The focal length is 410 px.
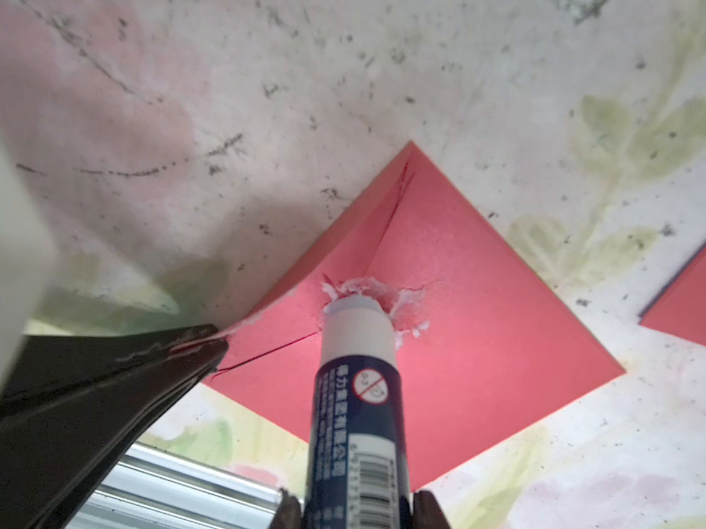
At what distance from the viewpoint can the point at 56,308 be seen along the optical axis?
0.139 meters

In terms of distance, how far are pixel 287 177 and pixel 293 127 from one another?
0.50 inches

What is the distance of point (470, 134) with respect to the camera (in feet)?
0.341

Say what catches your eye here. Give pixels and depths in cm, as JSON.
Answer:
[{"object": "glue stick", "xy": [357, 433], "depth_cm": 9.4}]

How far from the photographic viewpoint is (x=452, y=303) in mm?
128

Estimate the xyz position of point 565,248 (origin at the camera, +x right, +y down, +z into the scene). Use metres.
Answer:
(0.062, -0.004, 0.119)

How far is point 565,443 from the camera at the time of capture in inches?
6.48

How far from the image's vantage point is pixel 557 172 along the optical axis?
108 mm

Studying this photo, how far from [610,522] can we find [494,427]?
0.321ft

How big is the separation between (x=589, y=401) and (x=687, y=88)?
0.336 ft

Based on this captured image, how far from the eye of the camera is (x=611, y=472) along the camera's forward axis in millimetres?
173

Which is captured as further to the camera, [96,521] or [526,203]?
[96,521]

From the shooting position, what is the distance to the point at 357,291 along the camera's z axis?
12.6cm

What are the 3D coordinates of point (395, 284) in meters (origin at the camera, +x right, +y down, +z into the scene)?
(0.013, 0.006, 0.125)

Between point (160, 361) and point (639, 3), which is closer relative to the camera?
point (639, 3)

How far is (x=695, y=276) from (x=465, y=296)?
0.218ft

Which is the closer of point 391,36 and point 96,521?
point 391,36

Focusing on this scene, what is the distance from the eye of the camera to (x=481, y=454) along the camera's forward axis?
0.561 feet
